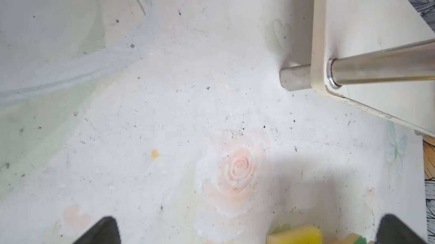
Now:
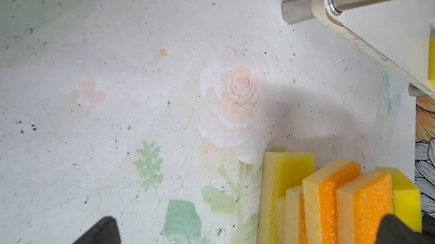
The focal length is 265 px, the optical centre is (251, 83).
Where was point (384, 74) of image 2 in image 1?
[388, 118]
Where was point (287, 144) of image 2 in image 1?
[291, 220]
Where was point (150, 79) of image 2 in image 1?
[141, 187]
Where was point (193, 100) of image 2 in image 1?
[188, 198]
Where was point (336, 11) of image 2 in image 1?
[336, 85]
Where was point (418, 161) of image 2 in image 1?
[429, 201]
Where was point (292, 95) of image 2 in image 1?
[294, 165]
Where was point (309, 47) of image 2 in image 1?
[310, 109]
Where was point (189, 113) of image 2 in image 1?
[183, 214]
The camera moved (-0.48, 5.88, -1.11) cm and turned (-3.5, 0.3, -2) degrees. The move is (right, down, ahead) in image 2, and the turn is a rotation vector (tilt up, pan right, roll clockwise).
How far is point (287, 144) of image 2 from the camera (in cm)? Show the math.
In image 1: (291, 220)
Lens distortion: small, but non-square pixels can throw off triangulation
Depth by eye ≈ 31.7 cm
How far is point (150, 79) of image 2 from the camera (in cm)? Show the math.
In image 1: (141, 187)
Lens distortion: small, but non-square pixels can throw off triangulation
Depth by eye ≈ 20.8 cm
